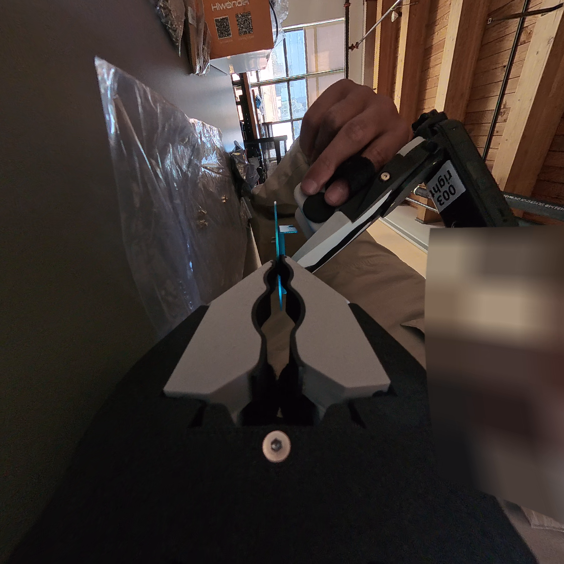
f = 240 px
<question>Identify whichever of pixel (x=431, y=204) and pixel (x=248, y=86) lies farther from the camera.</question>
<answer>pixel (x=431, y=204)</answer>
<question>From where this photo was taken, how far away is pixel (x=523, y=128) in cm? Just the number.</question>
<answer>215</answer>
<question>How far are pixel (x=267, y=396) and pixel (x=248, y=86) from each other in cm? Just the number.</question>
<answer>248</answer>
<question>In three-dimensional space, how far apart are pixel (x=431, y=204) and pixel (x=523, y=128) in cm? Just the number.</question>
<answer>151</answer>
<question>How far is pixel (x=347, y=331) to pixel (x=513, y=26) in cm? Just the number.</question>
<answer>416</answer>
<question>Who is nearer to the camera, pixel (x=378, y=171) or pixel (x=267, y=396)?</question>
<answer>pixel (x=267, y=396)</answer>
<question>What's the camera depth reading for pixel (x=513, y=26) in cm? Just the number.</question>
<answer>238</answer>
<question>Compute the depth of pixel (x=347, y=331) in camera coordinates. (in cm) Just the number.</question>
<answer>8</answer>
